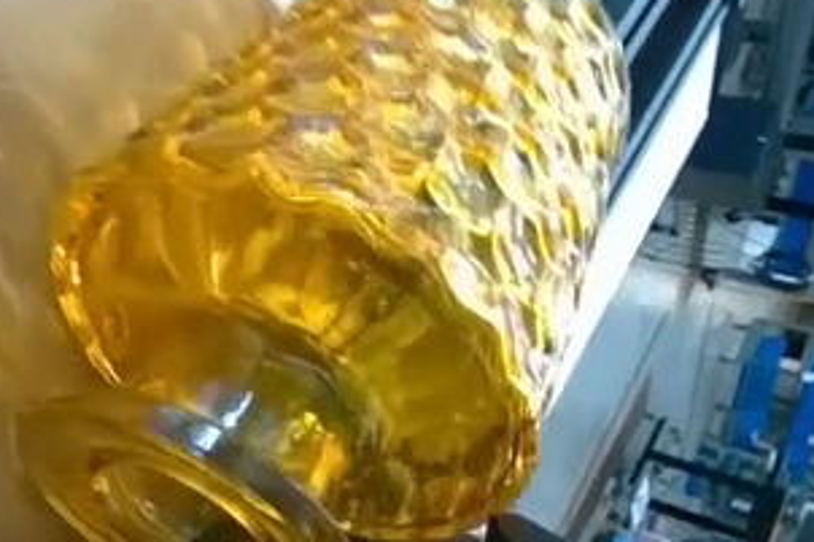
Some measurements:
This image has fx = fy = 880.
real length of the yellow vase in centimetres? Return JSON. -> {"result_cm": 11.5}
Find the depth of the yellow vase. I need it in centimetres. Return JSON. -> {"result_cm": 9.8}
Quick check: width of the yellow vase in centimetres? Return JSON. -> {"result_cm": 6.7}
